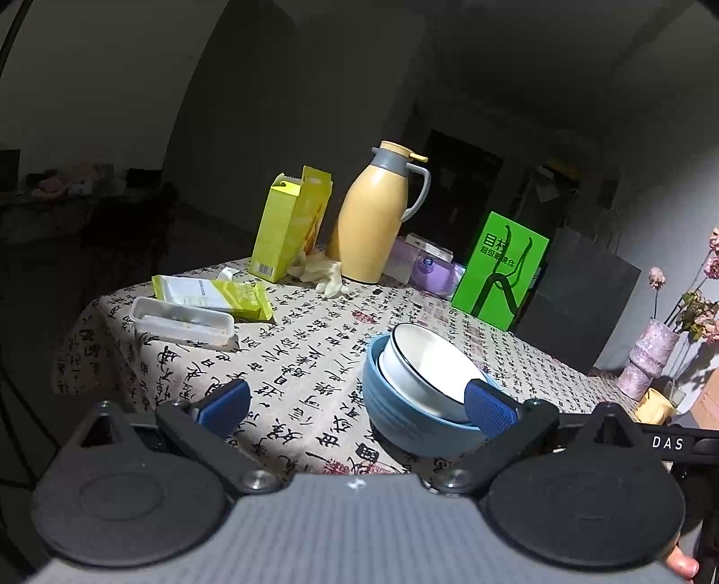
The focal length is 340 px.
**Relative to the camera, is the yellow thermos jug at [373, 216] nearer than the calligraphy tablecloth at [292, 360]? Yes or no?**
No.

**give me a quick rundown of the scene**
A gripper with blue finger pads is facing a table in a dim room, with a patterned cloth over the tabletop. Nested bowls sit near the front, with a clear plastic tray and a yellow-green packet off to the left. Farther back are a tall jug, some boxes and a dark bag, plus pink flowers in a vase on the right.

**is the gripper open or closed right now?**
The gripper is open, with its two fingers spread well apart.

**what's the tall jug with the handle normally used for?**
keeping drinks hot and pouring them

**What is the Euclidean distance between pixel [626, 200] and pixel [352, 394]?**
253.6 cm.

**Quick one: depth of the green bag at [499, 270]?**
84.0 cm.

